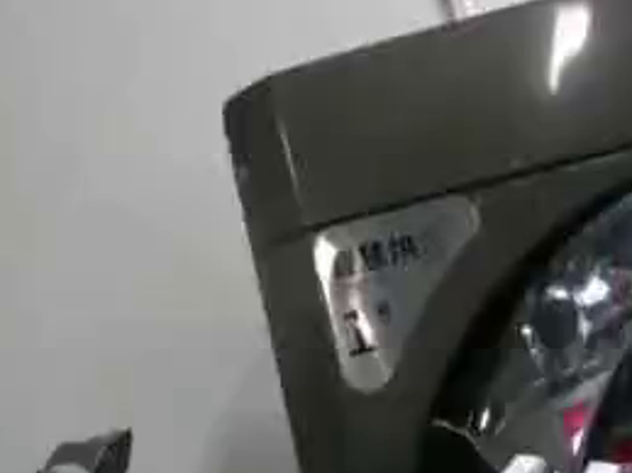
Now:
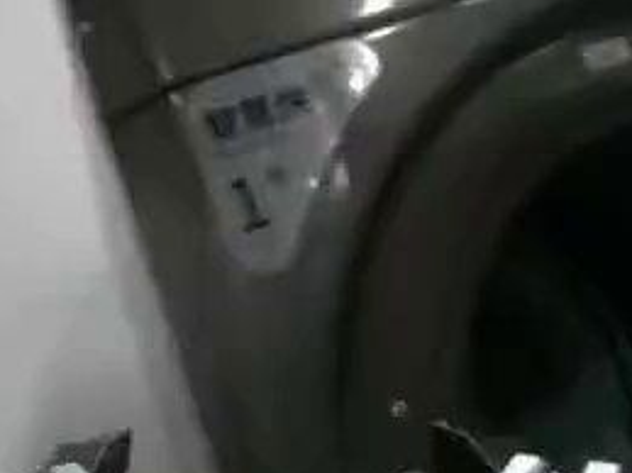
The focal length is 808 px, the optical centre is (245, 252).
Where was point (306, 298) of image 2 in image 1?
[399, 416]
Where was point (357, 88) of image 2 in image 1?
[459, 240]
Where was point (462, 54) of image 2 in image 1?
[561, 214]
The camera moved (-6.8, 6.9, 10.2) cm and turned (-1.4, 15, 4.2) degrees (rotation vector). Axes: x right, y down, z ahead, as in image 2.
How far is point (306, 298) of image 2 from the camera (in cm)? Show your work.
Match in image 1: (399, 416)
Lens distortion: small
Corrected for the turn = (399, 416) rotated by (1.4, -15, -4.2) degrees = (196, 389)
Disparity in x = 196 - 306 = -110 px
Pixels from centre = 196 - 245 = -49 px
Depth = (focal length * move right - pixels from centre * move ahead) / disparity = (808 * (-6.8) - (-49) * 10.2) / (-110) = (-5494.4 - (-499.8)) / (-110) = -4994.6 / (-110) = 45.4 cm
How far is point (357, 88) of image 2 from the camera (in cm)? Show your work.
Match in image 1: (459, 240)
Lens distortion: small
Corrected for the turn = (459, 240) rotated by (1.4, -15, -4.2) degrees = (241, 213)
Disparity in y = 213 - 88 = 125 px
Pixels from centre = 213 - 252 = -39 px
Depth = (focal length * move down - pixels from centre * move ahead) / disparity = (808 * 6.9 - (-39) * 10.2) / 125 = (5575.2 - (-397.8)) / 125 = 5973 / 125 = 47.8 cm
